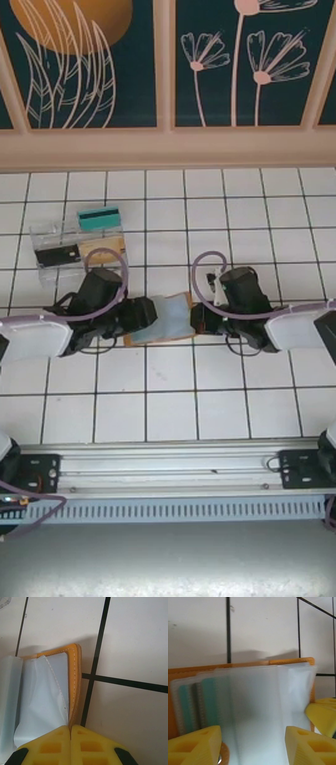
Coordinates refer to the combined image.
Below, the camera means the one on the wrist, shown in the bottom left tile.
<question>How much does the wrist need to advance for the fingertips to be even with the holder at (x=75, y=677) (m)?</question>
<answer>0.021m</answer>
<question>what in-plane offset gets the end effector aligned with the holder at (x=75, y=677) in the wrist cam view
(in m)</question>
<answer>right 0.003m / up 0.032m</answer>
